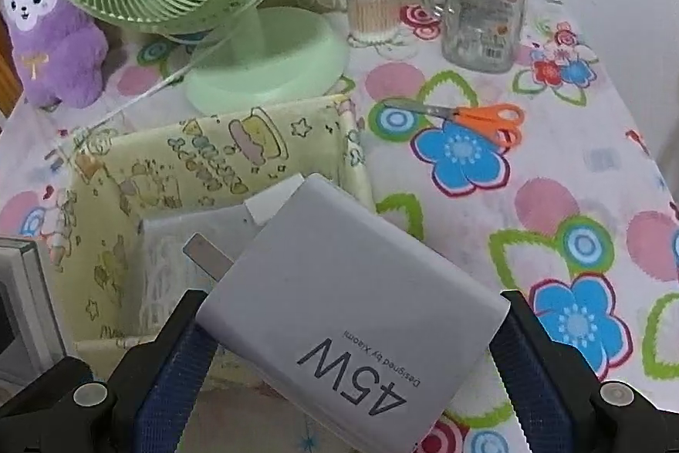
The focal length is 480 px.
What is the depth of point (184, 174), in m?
0.326
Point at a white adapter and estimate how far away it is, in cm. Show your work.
Pixel: (367, 328)
Edge pixels: (276, 387), (391, 225)
Size in the image = √((391 − 276)² + (387 − 225)²) = 199 px
Real size ≈ 4.3 cm
Distance from the camera = focal length × real size ÷ size in the image = 480 × 4.3 ÷ 199 = 10.4 cm
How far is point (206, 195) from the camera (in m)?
0.345
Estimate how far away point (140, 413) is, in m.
0.069
